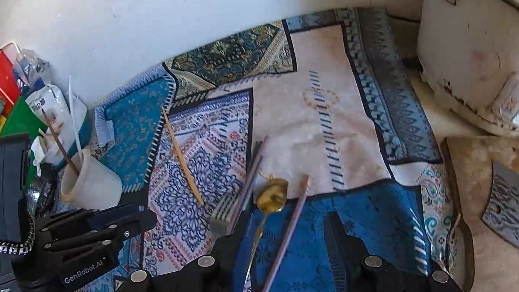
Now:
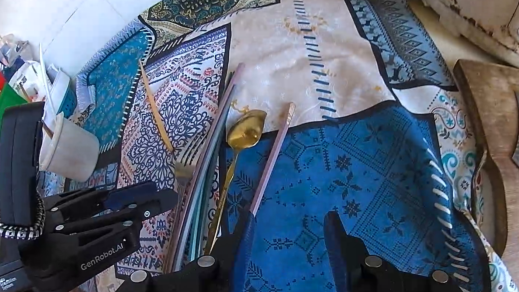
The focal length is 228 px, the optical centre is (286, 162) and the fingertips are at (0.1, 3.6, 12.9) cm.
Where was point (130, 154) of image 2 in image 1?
[158, 200]
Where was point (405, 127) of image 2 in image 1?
[397, 199]
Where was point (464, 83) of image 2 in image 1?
[448, 157]
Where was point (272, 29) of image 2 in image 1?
[291, 101]
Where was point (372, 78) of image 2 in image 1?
[374, 157]
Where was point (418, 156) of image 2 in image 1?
[405, 222]
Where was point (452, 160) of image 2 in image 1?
[432, 222]
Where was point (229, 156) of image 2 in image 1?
[257, 217]
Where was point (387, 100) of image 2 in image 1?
[385, 178]
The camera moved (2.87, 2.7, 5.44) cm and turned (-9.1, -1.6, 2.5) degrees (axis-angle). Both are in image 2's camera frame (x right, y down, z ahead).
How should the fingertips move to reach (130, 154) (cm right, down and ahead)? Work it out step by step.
Match in image 1: (158, 200)
Lens distortion: too large to triangulate
Estimated depth ≈ 24.9 cm
Right of the camera ≈ -20.6 cm
Down from the camera ≈ -1.1 cm
Offset = (right, down, depth) − fingertips = (-20.6, -1.1, 24.9) − (0.1, 3.6, 12.9) = (-20.7, -4.7, 12.0) cm
Would the fingertips close on that exact spot? no
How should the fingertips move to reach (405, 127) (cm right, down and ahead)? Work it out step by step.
Match in image 1: (397, 199)
Lens distortion: too large to triangulate
Estimated depth ≈ 15.7 cm
Right of the camera ≈ 9.1 cm
Down from the camera ≈ -2.7 cm
Offset = (right, down, depth) − fingertips = (9.1, -2.7, 15.7) − (0.1, 3.6, 12.9) = (9.0, -6.3, 2.8) cm
Would the fingertips close on that exact spot? no
